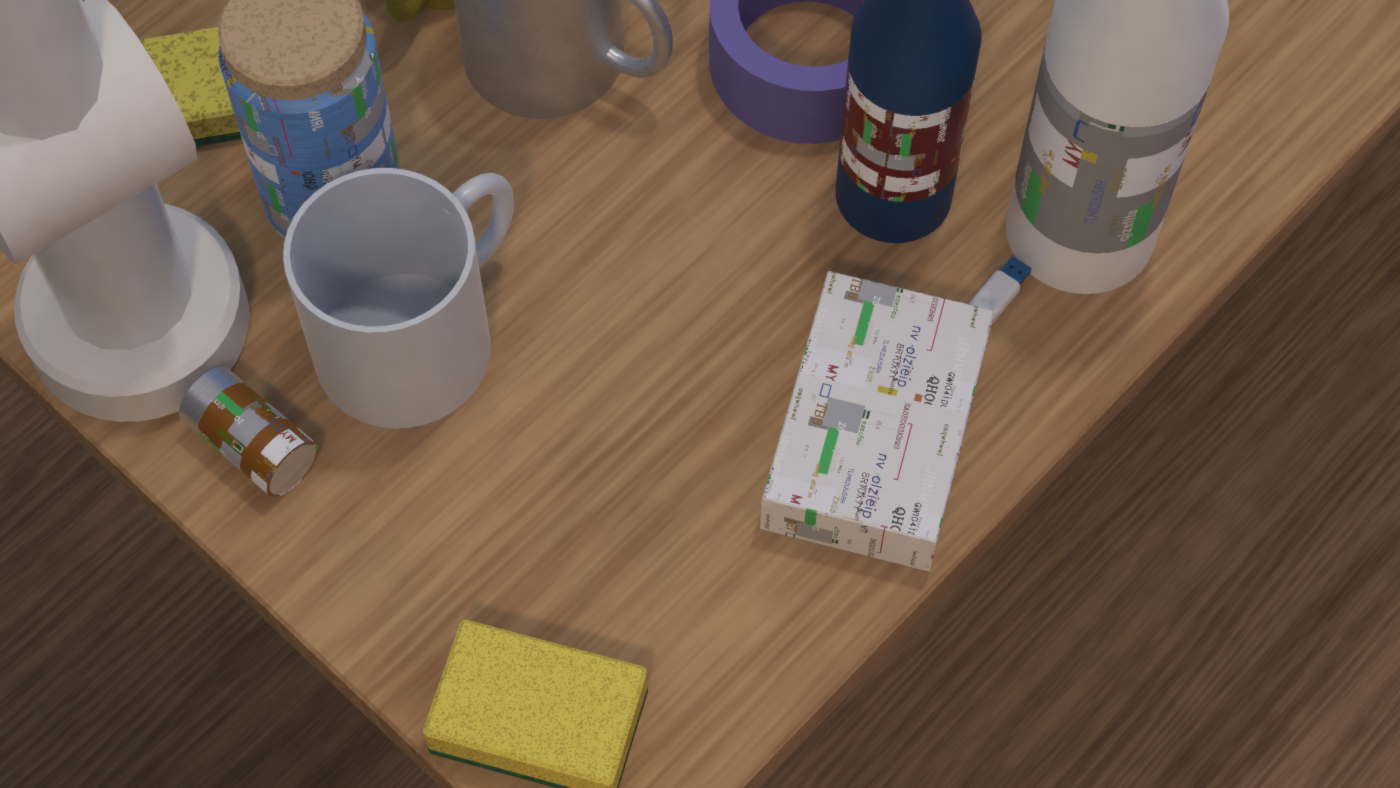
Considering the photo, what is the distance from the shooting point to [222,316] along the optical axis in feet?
3.73

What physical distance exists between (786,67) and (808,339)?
149mm

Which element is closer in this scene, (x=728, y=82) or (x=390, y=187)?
(x=390, y=187)

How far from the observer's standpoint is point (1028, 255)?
1.18m

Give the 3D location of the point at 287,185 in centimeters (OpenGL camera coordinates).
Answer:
(-19.8, 10.0, -113.7)

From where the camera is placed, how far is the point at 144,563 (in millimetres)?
2143

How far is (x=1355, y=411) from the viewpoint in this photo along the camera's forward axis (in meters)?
2.22

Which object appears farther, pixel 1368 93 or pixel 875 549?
pixel 1368 93

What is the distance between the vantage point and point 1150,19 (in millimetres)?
1001

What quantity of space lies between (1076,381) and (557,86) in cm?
30.2

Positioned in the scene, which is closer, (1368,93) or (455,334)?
(455,334)

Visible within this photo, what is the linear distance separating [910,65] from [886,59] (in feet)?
0.04

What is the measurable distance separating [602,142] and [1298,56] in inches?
14.61

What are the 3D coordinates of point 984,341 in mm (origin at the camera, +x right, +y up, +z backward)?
(136, 25, -1133)

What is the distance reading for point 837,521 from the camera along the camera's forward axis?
1.09 metres

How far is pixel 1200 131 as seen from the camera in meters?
1.23

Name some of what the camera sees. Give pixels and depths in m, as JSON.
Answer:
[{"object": "USB stick", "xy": [1002, 287], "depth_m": 1.176}, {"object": "box", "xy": [876, 421], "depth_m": 1.113}]

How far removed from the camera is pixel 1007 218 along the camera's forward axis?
119.7cm
